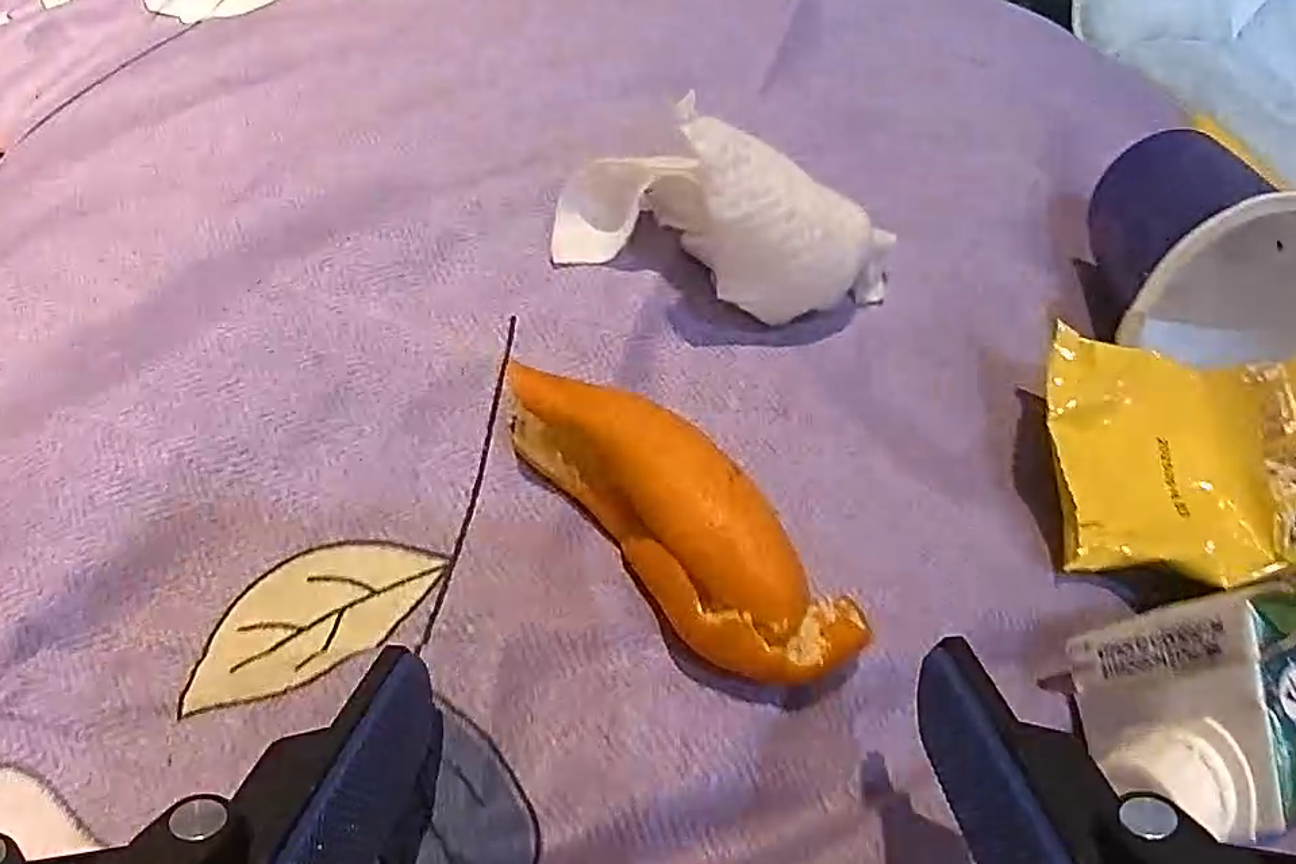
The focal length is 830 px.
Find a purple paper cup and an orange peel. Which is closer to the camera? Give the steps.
Purple paper cup: pixel (1212, 231), depth ≈ 17.8 cm
Orange peel: pixel (672, 528), depth ≈ 14.7 cm
Depths: 14.7 < 17.8
Closer: orange peel
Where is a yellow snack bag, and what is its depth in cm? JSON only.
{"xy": [1238, 473], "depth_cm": 18.7}
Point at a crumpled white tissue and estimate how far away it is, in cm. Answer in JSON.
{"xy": [752, 217], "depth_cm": 18.4}
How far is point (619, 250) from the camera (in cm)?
20.5
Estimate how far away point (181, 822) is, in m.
0.069
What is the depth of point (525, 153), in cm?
22.4
